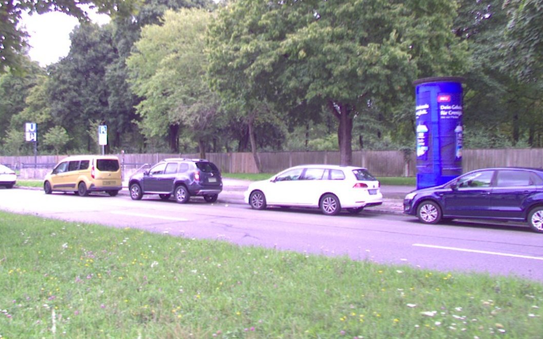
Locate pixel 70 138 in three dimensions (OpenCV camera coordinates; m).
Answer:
(-27.22, -4.01, 66.99)

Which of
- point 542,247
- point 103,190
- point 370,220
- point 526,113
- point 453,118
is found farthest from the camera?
point 526,113

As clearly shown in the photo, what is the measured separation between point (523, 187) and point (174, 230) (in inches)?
313

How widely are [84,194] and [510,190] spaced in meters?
16.9

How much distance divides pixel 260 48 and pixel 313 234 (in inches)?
478

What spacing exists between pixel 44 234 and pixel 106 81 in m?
53.9

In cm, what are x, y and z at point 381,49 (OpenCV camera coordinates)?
(411, -441, 1956)

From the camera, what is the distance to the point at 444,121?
53.3 ft

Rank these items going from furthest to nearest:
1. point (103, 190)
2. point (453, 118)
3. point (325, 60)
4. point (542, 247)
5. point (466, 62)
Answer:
point (466, 62) > point (103, 190) > point (325, 60) > point (453, 118) > point (542, 247)

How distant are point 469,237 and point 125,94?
46917 millimetres

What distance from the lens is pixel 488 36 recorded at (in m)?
34.5

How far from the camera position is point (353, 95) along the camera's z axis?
68.6 ft

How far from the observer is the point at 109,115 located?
5957 cm

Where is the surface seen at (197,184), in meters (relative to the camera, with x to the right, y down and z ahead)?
(-2.74, 0.55, 18.55)

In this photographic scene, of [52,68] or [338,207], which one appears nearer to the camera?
[338,207]

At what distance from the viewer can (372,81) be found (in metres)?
20.5

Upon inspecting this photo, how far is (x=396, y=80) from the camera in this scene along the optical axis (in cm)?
1987

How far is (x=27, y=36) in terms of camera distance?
725 cm

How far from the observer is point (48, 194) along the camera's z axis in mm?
23721

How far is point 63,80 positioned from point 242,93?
1705 inches

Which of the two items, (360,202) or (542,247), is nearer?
(542,247)

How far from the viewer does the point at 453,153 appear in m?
16.3

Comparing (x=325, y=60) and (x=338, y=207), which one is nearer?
(x=338, y=207)
